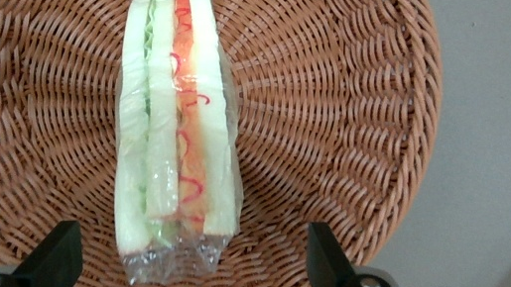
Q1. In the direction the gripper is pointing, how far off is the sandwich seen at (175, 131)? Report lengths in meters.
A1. 0.011 m.

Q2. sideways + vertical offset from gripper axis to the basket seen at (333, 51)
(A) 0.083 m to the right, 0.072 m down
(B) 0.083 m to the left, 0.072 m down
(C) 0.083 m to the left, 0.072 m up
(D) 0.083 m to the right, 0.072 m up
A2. D

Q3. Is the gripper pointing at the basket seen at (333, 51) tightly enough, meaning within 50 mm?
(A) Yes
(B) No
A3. B

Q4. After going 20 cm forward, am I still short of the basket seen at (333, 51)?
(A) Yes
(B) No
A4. B

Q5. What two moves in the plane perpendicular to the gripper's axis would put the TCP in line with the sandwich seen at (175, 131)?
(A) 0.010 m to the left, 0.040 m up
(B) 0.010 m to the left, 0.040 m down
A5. A

